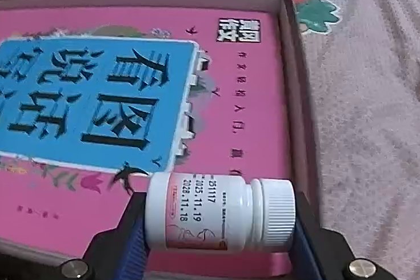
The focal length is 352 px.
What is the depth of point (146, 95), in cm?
20.5
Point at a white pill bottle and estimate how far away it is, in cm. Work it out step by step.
Location: (216, 211)
Endpoints: (145, 210), (295, 216)
Span in the image = √((295 - 145)² + (216 - 210)²) = 150 px
True span ≈ 4.4 cm
Distance = focal length · true span / span in the image = 352 · 4.4 / 150 = 10.3 cm
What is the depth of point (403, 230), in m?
0.152
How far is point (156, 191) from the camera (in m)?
0.102
